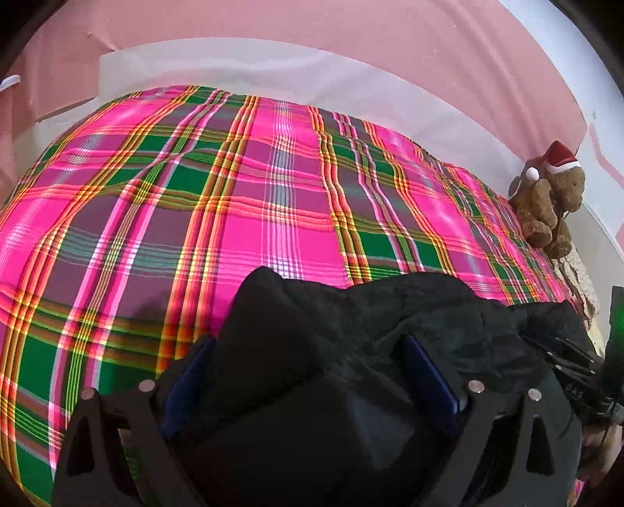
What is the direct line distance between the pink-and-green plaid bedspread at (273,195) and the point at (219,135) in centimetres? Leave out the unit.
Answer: 13.3
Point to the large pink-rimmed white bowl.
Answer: not in this picture
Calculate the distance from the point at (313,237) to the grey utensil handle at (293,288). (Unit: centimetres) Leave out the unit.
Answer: not in the image
